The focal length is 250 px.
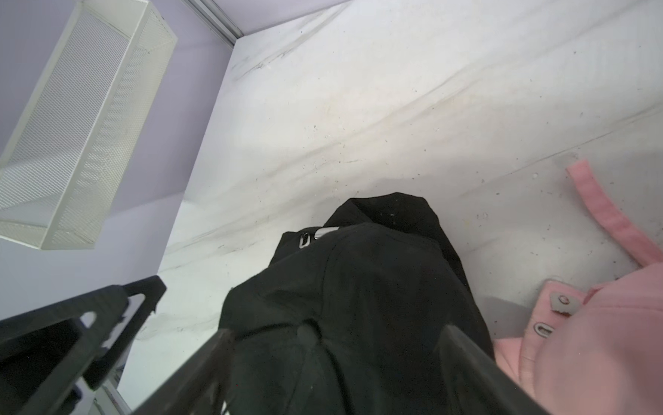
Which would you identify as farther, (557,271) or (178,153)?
(178,153)

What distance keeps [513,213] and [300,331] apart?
0.716 feet

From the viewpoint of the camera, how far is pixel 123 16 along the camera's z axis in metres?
0.368

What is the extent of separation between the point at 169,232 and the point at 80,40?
338mm

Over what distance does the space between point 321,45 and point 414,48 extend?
0.575 feet

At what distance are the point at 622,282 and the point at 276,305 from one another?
20.8cm

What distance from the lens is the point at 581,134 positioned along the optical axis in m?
0.226

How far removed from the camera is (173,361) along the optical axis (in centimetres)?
41.4

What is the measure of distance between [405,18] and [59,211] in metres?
0.509

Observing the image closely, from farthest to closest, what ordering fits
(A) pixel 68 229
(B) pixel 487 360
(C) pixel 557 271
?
(A) pixel 68 229 → (C) pixel 557 271 → (B) pixel 487 360

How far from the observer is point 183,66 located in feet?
1.745

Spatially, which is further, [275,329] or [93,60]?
[93,60]

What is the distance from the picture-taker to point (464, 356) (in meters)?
0.079

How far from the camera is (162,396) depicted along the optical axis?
66 millimetres

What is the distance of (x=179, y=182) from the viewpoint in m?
0.555

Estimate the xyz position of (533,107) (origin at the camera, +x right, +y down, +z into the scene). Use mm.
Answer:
(205, -94, 250)

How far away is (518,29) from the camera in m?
0.276

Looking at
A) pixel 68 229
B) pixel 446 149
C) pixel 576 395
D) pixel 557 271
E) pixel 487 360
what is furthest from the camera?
pixel 68 229

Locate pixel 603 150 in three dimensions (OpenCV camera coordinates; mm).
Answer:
(237, -46, 216)

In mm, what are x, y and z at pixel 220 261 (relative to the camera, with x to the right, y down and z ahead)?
(-184, 83, 421)

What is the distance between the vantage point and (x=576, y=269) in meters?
0.206

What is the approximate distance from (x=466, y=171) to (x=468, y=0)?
220 millimetres

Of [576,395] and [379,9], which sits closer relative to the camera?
[576,395]
